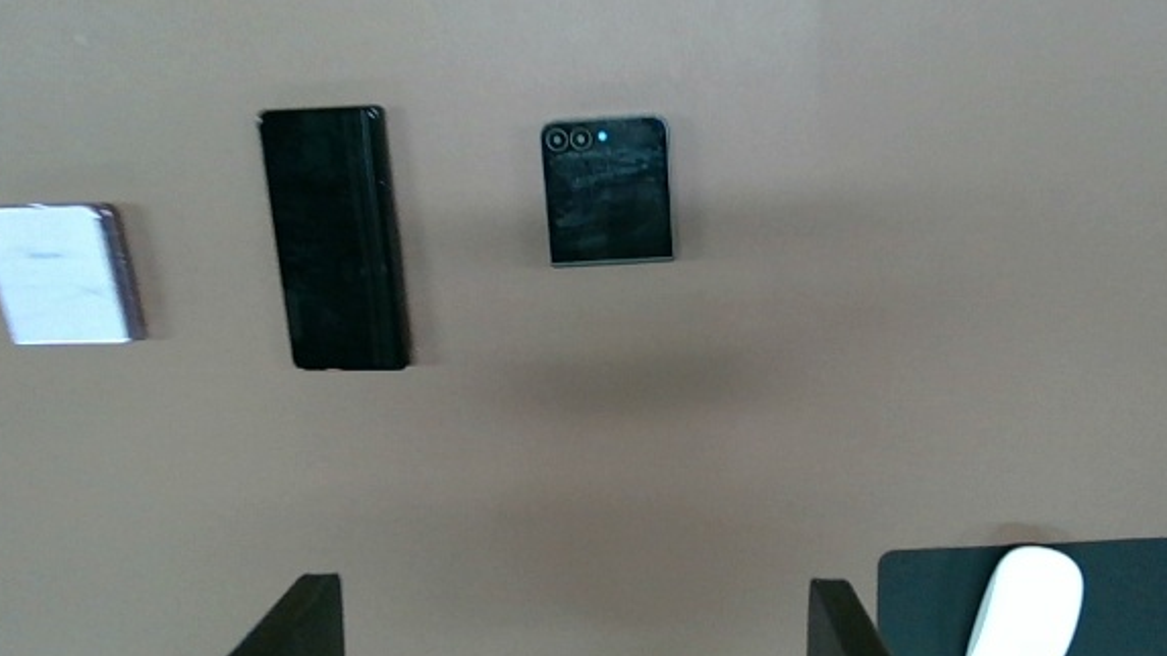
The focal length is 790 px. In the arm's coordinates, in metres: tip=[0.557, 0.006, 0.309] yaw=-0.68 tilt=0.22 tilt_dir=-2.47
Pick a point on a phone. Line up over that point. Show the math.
Phone: at (324, 155)
Where the gripper would land: (633, 246)
Error right in the picture: about -0.175 m
Error up in the picture: about 0.056 m
Picture right, in the arm's axes = (cos(yaw), sin(yaw)) = (cos(-0.68), sin(-0.68)) = (0.778, -0.629)
Picture up, in the arm's axes = (-sin(yaw), cos(yaw)) = (0.629, 0.778)
Move = error right * picture right + error up * picture up = -0.175 * (0.778, -0.629) + 0.056 * (0.629, 0.778) = (-0.101, 0.154) m
New position = tip + move = (0.557, 0.006) + (-0.101, 0.154) = (0.456, 0.160) m
Length of the move = sqrt((-0.101)^2 + 0.154^2) = 0.184 m
Already lined up (within 0.02 m)? 0.184 >= 0.02, so no
